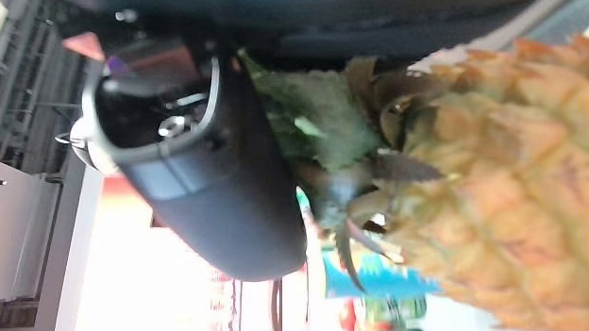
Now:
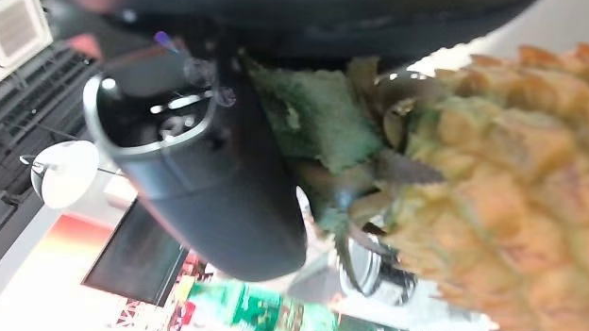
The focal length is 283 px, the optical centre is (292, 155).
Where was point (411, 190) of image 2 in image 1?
moved
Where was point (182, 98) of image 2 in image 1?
moved
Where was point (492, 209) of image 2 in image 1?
moved
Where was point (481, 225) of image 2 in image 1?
moved
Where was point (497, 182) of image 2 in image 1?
moved
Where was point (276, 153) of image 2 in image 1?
on the gripper
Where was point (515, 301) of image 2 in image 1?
moved
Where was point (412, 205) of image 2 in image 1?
moved
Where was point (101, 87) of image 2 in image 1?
on the gripper
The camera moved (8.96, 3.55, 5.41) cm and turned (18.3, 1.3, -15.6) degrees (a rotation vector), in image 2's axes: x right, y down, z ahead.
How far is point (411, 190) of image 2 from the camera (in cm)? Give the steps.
In image 1: it moved, so can't triangulate
Estimated depth: about 8.1 cm
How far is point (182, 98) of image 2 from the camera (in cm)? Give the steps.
In image 1: it moved, so can't triangulate
Estimated depth: about 5.7 cm
